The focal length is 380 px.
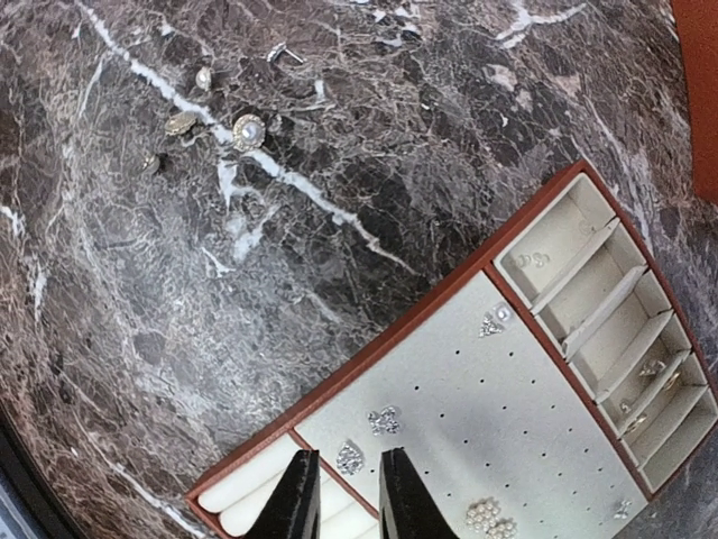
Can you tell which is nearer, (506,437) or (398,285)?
(506,437)

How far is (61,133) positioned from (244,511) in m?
0.209

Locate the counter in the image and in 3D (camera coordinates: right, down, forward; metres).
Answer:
(168,326), at (-0.079, 0.024, 0.155)

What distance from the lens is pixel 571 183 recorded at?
126mm

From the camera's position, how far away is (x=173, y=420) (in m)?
0.155

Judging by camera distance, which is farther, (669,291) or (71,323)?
(71,323)

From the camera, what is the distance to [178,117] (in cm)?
15.2

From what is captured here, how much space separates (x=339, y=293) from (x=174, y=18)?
0.543ft

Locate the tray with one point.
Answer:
[527, 427]

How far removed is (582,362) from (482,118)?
0.115 metres

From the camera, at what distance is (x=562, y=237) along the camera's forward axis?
14.5 cm

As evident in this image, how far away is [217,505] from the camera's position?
13.3 cm

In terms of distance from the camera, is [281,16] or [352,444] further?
[281,16]

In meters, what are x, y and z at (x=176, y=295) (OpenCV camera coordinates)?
(-0.074, 0.011, 0.155)

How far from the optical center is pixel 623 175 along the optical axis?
14.7 cm

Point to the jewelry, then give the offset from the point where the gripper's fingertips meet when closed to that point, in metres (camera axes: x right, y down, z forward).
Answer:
[248,131], offset (-0.041, -0.108, 0.051)

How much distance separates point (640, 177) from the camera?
14.6 centimetres

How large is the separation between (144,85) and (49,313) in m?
0.127

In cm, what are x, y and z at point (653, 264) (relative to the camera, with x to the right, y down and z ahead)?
(12.5, -0.2, 12.3)

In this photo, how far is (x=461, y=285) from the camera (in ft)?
0.418
